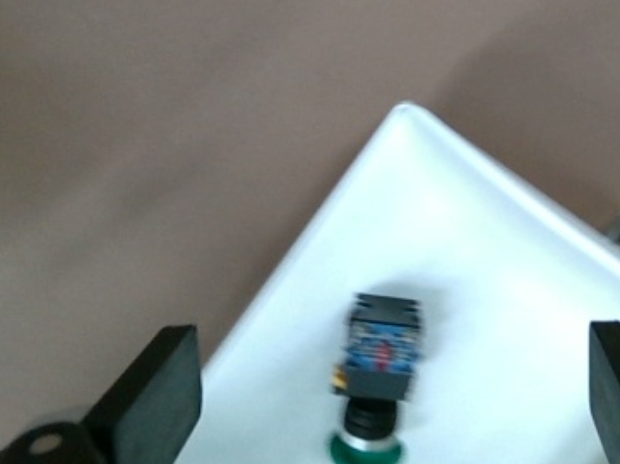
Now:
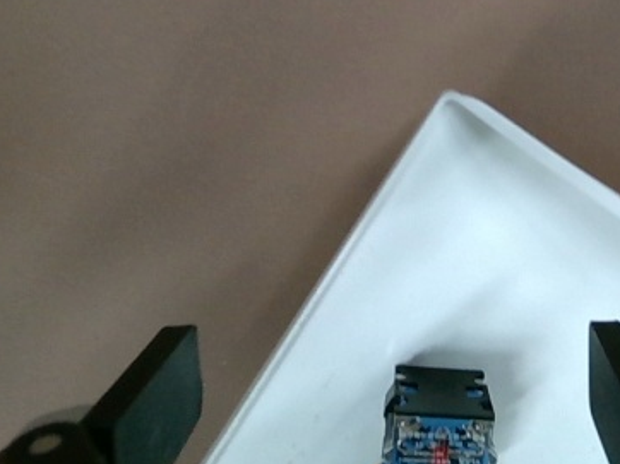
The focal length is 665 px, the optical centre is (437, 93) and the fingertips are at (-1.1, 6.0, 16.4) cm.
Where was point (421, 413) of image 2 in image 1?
[372, 320]
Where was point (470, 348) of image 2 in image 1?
[409, 286]
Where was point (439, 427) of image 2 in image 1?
[384, 331]
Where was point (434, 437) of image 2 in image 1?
[380, 338]
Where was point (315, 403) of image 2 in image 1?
[294, 317]
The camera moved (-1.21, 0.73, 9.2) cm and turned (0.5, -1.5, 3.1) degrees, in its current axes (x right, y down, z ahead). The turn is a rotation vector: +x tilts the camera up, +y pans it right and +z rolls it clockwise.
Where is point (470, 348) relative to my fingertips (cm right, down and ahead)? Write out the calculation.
Same point in image 1: (409, 286)
Lens distortion: small
Without the rotation = (409, 286) rotated by (-0.5, 1.5, -3.1) degrees = (437, 293)
Shift in y = 293 - 348 = -55 px
Pixels from centre = 293 - 93 = 200 px
Depth = (focal length · move down - pixels from centre · move ahead) / shift = (665 · 0.73 - 200 · 9.2) / (-55) = (485.45 - 1840) / (-55) = -1354.55 / (-55) = 24.6 cm
Right of the camera = (x - centre x) · depth / focal length = (470 - 437) · 24.6 / 665 = 1.2 cm
Down from the camera = (y - centre y) · depth / focal length = (348 - 93) · 24.6 / 665 = 9.4 cm
Offset = (right, down, depth) - fingertips = (1.2, 9.4, 24.6) - (-1.1, 6.0, 16.4) = (2.3, 3.4, 8.2) cm
Would closing now pinch that exact spot? no
